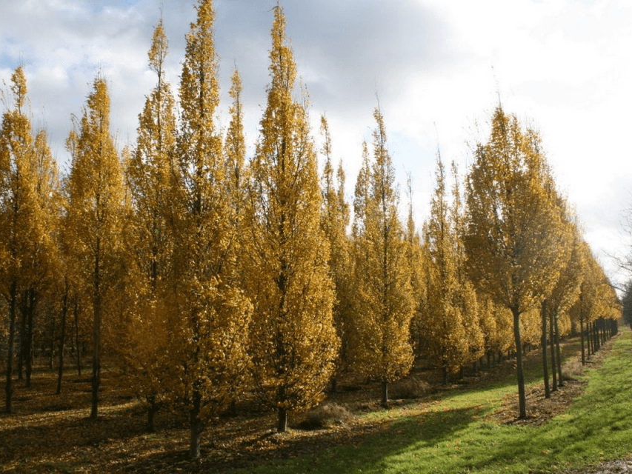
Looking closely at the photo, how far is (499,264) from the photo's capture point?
12.8 meters

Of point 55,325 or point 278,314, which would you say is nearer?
point 278,314

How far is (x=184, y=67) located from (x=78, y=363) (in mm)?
23066

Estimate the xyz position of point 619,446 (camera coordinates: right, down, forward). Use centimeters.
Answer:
(693, 479, 946)

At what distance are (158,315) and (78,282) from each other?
1080 centimetres

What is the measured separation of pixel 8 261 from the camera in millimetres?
13990

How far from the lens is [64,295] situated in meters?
20.7

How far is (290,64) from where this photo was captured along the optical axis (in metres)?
12.9

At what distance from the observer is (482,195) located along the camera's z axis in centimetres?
1329

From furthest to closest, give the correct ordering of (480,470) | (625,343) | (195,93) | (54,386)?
(625,343) > (54,386) > (195,93) > (480,470)

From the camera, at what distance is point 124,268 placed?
52.1 ft

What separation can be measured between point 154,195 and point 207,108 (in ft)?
13.6

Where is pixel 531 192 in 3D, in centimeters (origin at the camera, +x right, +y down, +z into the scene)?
(677, -139, 1292)

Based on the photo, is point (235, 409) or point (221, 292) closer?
point (221, 292)

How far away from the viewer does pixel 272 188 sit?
11957mm

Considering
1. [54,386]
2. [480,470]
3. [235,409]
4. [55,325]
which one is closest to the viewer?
[480,470]

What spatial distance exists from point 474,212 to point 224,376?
9.26 meters

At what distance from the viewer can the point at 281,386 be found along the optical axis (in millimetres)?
10828

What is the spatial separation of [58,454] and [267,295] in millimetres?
6599

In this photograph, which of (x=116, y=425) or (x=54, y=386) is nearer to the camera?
(x=116, y=425)

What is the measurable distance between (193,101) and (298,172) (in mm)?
3551

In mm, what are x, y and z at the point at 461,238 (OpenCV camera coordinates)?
(4897, 37, 13806)

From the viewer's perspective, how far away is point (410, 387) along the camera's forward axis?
21.0 metres
